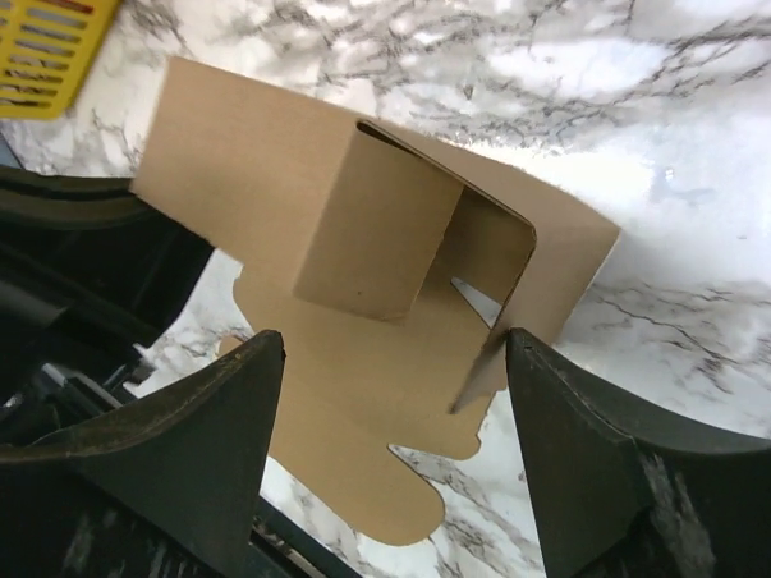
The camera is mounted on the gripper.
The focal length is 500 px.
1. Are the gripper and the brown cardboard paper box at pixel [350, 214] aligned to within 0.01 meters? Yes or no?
No
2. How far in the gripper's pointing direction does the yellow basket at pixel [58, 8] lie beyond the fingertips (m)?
0.313 meters
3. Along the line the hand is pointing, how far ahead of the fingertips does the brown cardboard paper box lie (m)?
0.038 meters
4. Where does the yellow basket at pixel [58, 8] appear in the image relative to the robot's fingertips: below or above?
Above
